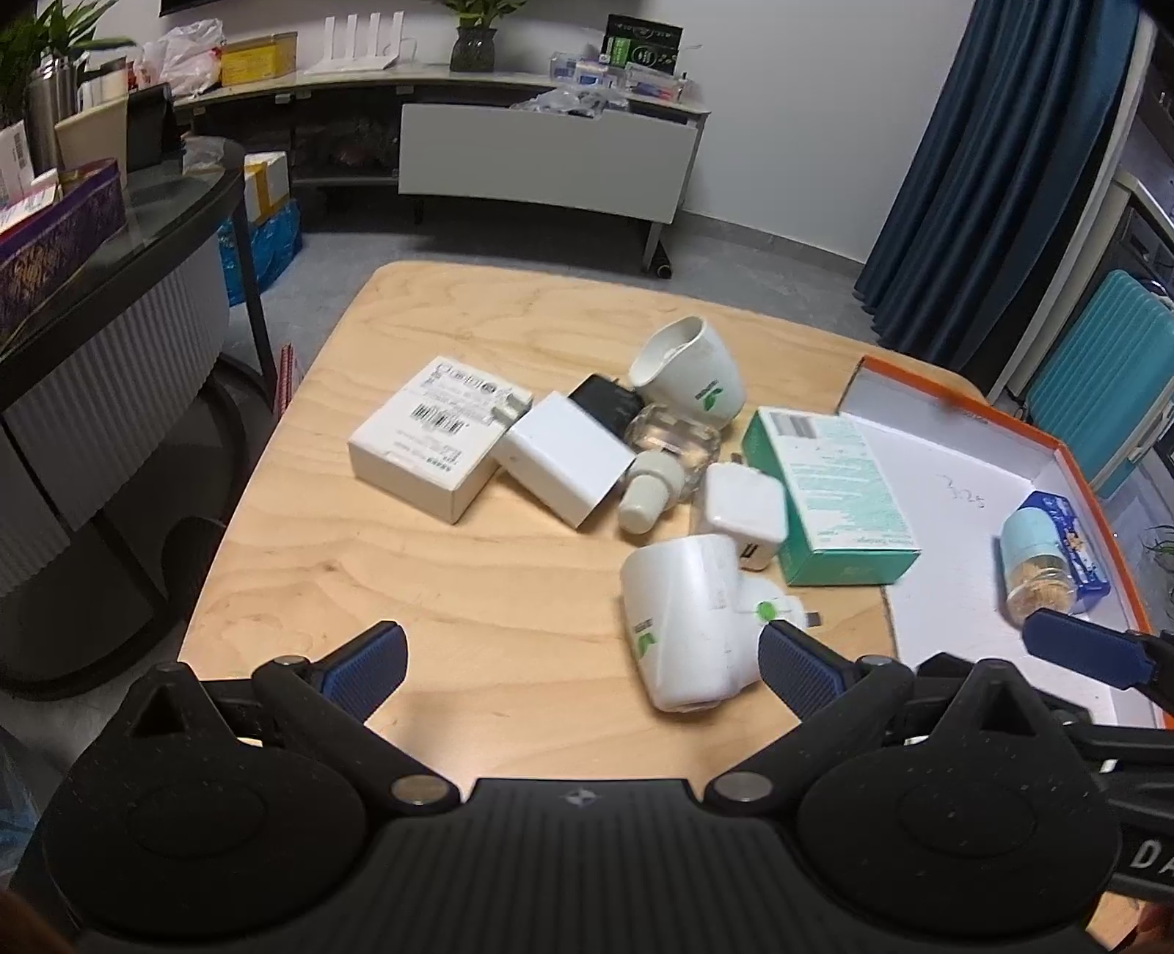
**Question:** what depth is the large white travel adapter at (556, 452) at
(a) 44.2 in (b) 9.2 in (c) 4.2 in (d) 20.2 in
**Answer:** (b)

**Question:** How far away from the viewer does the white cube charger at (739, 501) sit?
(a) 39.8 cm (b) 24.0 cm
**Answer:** (b)

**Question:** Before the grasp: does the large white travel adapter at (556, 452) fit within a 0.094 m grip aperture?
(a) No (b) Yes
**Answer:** (b)

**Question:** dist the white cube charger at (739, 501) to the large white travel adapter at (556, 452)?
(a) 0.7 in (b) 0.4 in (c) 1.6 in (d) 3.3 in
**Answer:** (d)

